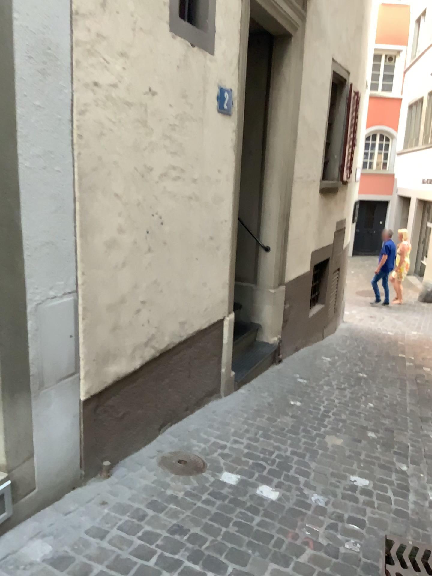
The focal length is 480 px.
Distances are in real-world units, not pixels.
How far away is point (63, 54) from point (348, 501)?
253 cm

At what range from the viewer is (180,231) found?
2.99 metres

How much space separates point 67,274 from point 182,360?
1.36m

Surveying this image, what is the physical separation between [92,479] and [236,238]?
3010 mm

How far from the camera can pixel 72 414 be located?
7.51 feet

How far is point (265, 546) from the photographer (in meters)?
2.11

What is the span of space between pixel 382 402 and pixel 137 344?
8.08 ft

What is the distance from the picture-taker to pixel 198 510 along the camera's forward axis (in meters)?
2.27

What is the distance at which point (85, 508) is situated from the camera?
2.17 m

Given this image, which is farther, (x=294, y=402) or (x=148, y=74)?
(x=294, y=402)

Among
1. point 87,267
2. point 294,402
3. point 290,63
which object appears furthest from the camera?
point 290,63

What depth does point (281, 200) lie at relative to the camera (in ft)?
15.8

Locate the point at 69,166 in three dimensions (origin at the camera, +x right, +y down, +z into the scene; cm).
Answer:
(-62, -49, 204)

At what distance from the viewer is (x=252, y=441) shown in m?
3.06

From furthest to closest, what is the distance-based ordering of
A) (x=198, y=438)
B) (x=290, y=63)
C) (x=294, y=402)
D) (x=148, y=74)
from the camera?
(x=290, y=63) → (x=294, y=402) → (x=198, y=438) → (x=148, y=74)

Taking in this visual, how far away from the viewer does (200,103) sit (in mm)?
2998

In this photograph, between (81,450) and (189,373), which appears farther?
(189,373)

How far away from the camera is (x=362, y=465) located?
9.71 feet

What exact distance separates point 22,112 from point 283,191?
3.36 meters

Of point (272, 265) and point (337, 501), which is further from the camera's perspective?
point (272, 265)

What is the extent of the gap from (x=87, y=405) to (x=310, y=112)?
12.3 ft

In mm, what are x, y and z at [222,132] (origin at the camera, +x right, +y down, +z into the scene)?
(53, -1033, 3338)

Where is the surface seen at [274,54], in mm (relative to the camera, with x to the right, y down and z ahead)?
(572, -2191, 4633)
